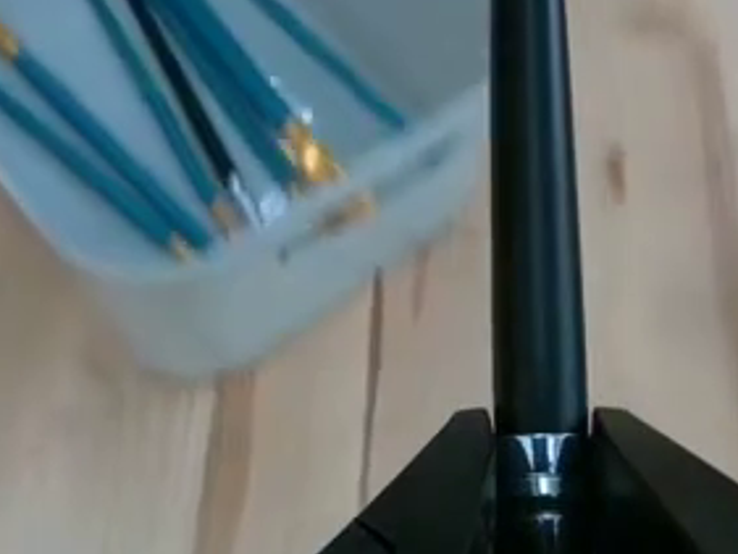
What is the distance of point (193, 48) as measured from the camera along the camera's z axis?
30.9 cm

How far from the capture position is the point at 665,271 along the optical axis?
0.955ft

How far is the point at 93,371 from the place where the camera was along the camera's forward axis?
0.838 feet

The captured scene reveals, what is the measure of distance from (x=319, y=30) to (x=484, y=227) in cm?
9.6

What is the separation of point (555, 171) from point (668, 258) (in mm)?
200

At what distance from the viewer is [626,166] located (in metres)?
0.31

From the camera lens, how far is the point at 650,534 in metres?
0.08

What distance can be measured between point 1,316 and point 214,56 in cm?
11.1

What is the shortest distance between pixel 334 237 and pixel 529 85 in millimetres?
135

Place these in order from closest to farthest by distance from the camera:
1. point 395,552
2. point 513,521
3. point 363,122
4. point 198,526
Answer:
point 395,552, point 513,521, point 198,526, point 363,122

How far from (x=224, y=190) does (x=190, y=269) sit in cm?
7.1

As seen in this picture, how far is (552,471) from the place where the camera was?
98mm

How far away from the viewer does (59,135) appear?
0.29 metres

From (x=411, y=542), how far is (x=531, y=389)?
37mm

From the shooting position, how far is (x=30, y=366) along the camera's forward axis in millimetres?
255

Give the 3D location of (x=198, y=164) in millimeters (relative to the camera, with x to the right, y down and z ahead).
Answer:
(-54, -36, 286)

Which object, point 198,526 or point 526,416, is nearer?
point 526,416

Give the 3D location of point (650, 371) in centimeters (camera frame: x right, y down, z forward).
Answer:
(9.3, 3.1, 27.0)

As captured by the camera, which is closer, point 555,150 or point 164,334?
point 555,150

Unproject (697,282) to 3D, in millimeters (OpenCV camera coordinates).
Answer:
(116, 2, 290)

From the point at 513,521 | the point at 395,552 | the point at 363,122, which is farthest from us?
the point at 363,122

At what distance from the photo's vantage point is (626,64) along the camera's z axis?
1.090ft

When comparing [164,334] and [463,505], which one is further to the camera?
[164,334]
